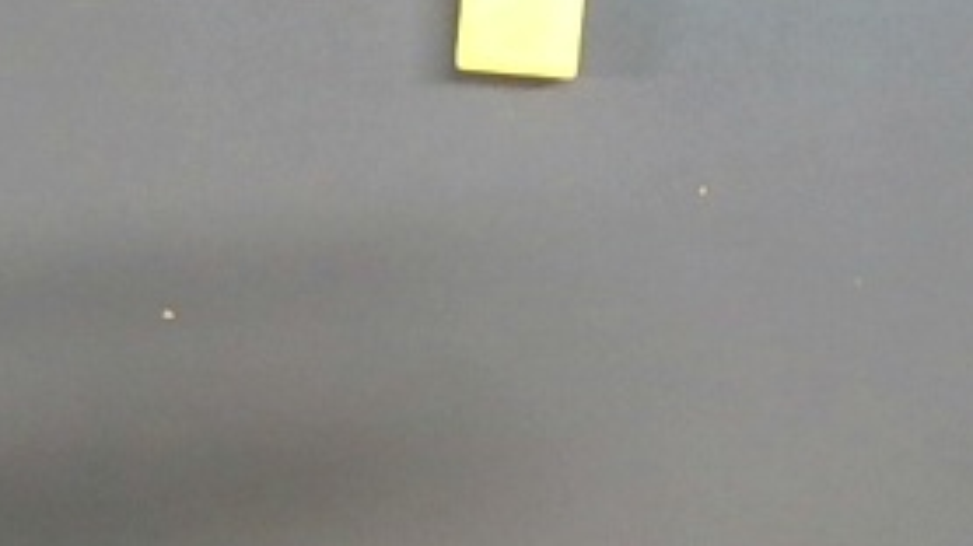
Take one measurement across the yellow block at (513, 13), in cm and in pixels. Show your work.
Actual size ≈ 5.3 cm
Opposite edges: (455, 9), (587, 19)
Size in pixels = √((587 − 455)² + (19 − 9)²) = 132 px
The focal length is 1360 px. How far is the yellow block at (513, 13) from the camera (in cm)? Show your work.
Depth = focal length × actual size ÷ size in pixels = 1360 × 5.3 ÷ 132 = 54.6 cm
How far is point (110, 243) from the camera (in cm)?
60.9
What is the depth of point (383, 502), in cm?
62.8
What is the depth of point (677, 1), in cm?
58.3
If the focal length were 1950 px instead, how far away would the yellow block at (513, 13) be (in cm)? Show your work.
Depth = focal length × actual size ÷ size in pixels = 1950 × 5.3 ÷ 132 = 78.3 cm
